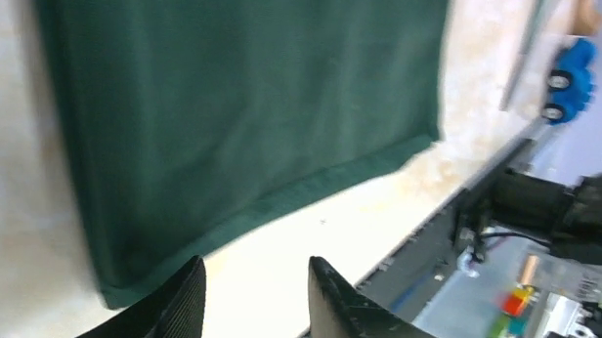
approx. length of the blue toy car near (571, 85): 98 mm
